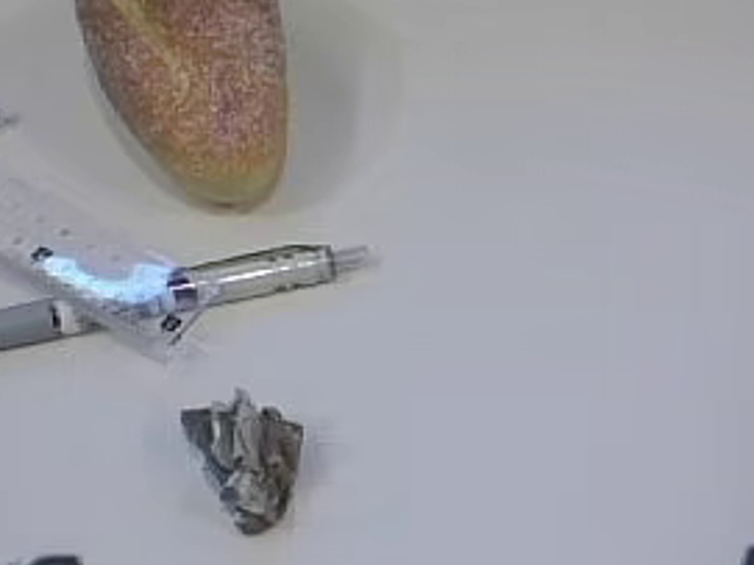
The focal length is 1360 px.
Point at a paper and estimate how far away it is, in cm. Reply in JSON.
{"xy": [249, 460], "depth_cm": 36.0}
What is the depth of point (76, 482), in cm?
37.7
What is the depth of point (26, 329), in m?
0.40
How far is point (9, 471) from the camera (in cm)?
37.9
